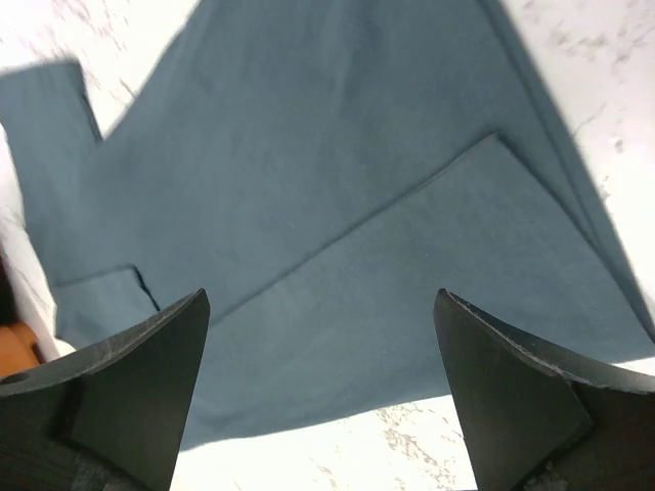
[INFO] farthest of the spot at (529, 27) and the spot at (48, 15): The spot at (48, 15).
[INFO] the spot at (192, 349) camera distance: 13.2 cm.
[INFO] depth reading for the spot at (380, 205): 27.7 cm.
